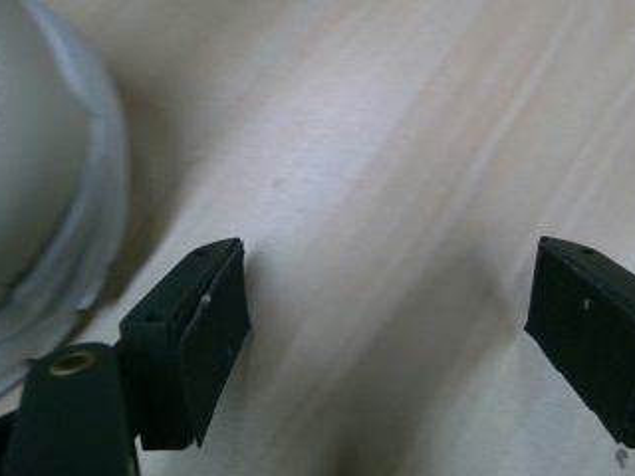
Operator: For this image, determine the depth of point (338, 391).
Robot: 10.6 centimeters, roughly.
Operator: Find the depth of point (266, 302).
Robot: It's roughly 11.0 centimeters from the lens.
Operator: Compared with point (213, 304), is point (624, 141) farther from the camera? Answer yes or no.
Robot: yes
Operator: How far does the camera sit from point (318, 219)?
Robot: It's about 11.3 centimeters away.
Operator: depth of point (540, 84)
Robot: Its depth is about 11.8 centimeters.
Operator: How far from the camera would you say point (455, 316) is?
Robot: The camera is 10.8 centimeters from point (455, 316).
